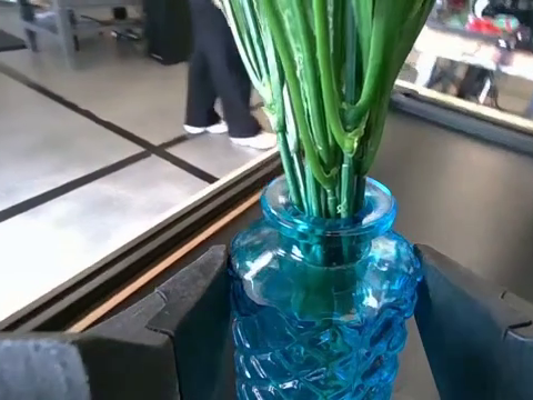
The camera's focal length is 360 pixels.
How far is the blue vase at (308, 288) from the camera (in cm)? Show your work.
Real size ≈ 4.7 cm
Opposite edges: (232, 288), (414, 288)
Apparent size = 414 − 232 = 182 px
Distance from the camera = focal length × real size ÷ apparent size = 360 × 4.7 ÷ 182 = 9.3 cm
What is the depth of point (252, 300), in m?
0.087
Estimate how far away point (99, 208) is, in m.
1.656
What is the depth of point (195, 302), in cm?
7.2
